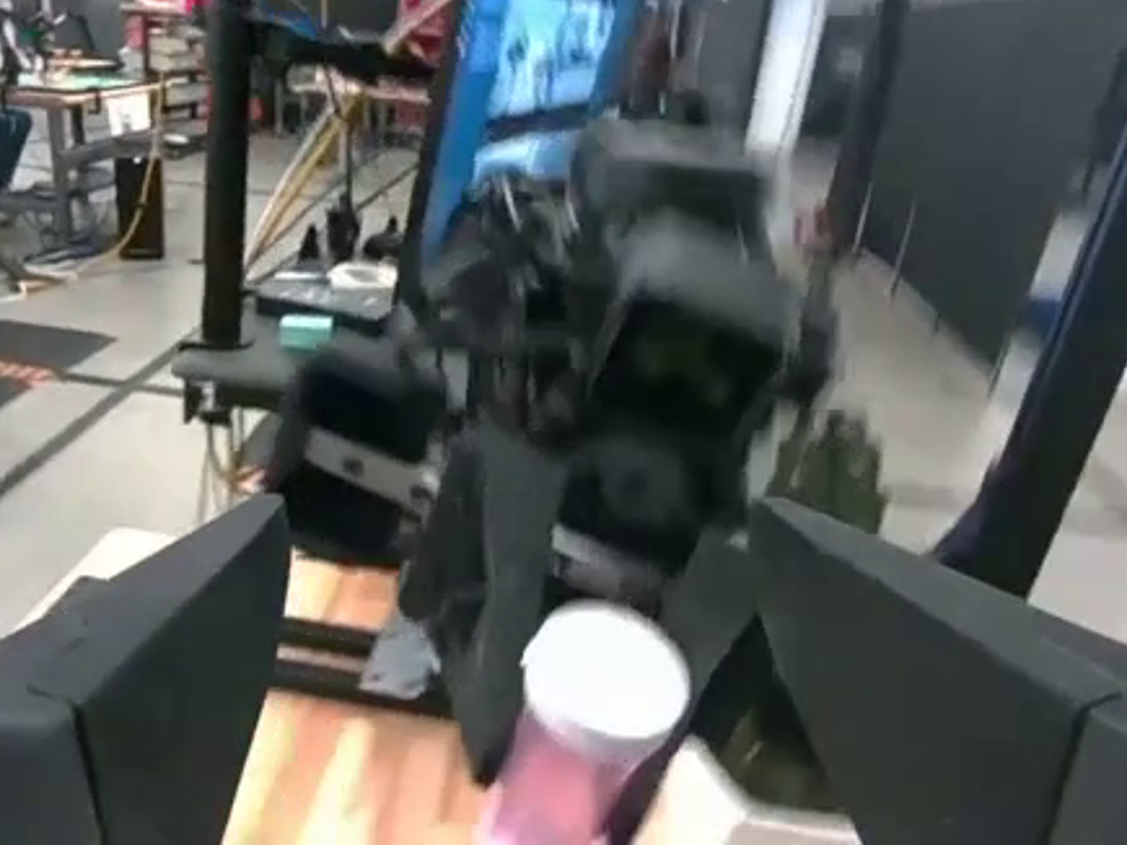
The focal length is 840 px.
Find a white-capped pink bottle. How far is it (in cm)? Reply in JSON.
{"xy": [604, 672], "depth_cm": 13.7}
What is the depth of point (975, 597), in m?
0.08
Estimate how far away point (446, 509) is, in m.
0.21
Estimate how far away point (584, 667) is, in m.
0.14
